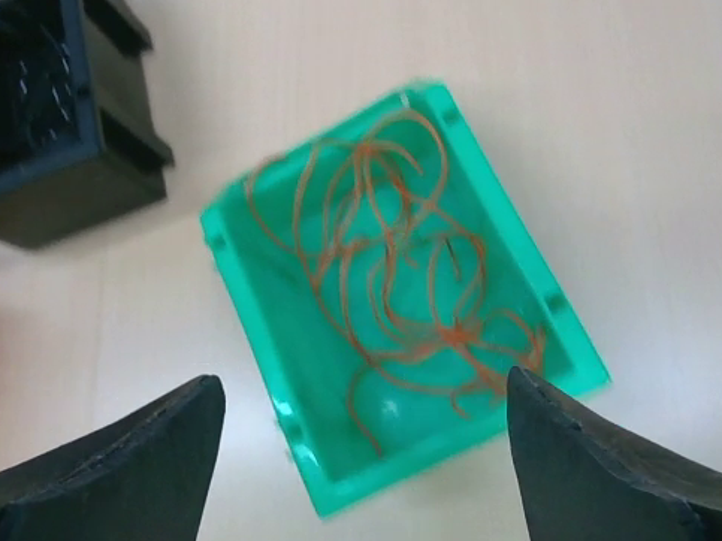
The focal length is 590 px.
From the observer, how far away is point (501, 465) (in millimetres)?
276

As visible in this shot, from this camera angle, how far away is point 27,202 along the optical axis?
1.060 feet

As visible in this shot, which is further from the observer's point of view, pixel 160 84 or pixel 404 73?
pixel 160 84

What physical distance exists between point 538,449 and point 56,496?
0.087 m

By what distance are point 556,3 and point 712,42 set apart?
0.279ft

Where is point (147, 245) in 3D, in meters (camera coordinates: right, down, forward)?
(-0.127, -0.014, 0.359)

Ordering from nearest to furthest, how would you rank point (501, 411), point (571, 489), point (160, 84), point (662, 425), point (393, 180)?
point (571, 489), point (501, 411), point (662, 425), point (393, 180), point (160, 84)

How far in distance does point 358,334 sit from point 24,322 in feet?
0.695

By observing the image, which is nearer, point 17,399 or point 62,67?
point 17,399

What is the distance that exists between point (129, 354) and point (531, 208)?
0.239m

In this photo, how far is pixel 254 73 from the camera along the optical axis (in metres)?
0.374

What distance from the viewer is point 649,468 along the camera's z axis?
0.081 m

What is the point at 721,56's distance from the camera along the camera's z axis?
1.003 ft

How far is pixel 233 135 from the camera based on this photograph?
0.365 metres

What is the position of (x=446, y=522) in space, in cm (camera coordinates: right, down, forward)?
(4.1, 12.1, 27.5)

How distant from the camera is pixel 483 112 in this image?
1.080 ft

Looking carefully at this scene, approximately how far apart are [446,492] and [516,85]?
220mm

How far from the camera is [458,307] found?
0.301 metres

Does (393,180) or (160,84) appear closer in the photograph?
(393,180)

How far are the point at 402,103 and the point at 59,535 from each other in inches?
9.80

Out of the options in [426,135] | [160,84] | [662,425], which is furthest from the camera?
[160,84]

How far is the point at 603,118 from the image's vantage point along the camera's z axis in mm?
312

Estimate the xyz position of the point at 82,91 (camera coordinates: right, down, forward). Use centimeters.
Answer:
(-13.8, -8.9, 30.4)
